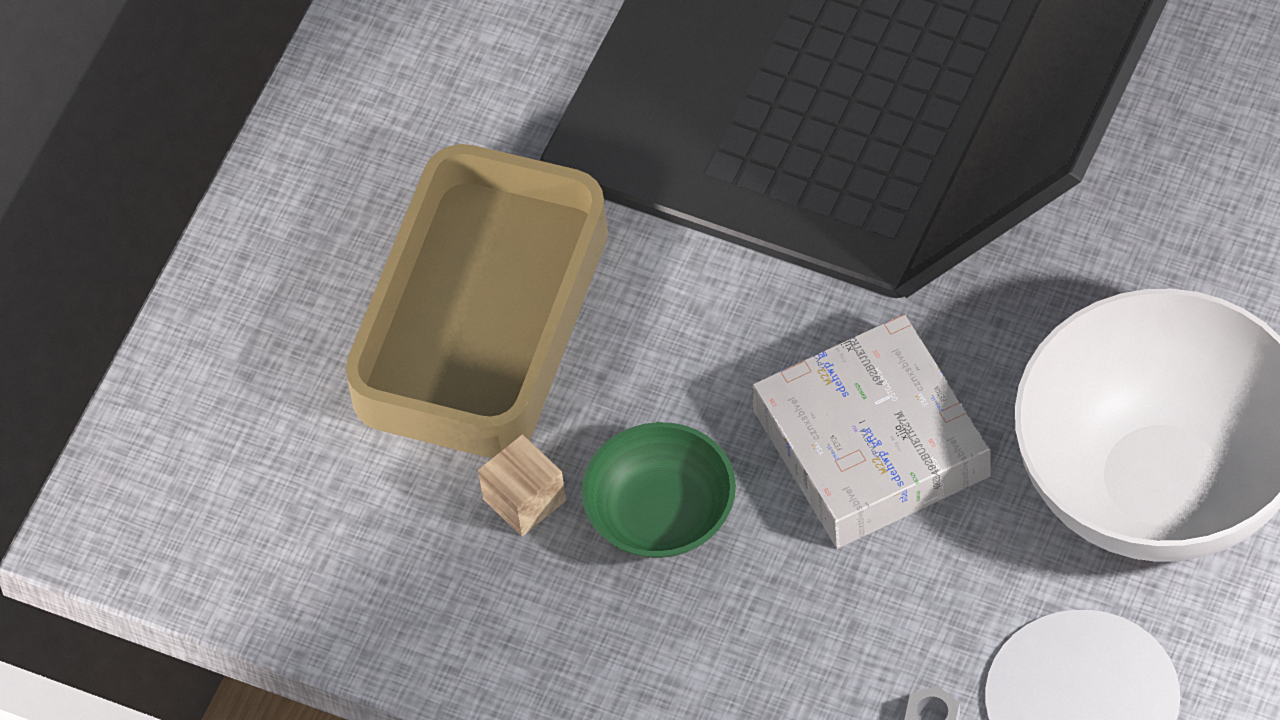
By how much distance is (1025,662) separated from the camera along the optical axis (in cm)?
269.4

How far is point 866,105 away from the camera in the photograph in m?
2.867

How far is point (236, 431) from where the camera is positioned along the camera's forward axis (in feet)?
9.187

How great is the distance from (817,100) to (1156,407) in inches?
10.37

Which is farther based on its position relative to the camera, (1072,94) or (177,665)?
(177,665)

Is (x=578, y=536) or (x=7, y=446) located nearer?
(x=578, y=536)

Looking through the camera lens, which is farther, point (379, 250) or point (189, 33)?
point (189, 33)

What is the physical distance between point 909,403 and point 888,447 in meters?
0.029

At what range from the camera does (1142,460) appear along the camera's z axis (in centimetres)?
275.1

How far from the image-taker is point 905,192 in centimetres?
283.6

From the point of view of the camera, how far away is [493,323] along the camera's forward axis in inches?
111.07

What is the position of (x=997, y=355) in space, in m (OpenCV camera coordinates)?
(0.190, -0.002, 2.794)

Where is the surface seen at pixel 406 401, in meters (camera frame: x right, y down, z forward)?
(-0.123, 0.022, 2.765)

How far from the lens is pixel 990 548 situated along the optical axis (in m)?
2.734

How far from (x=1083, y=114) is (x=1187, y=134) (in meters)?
0.200

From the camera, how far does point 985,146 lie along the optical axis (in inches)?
110.63

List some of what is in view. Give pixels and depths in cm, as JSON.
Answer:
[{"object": "tray", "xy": [477, 300], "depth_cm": 282.9}, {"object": "bowl", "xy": [1155, 423], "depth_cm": 276.2}]

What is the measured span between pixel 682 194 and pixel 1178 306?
0.935ft
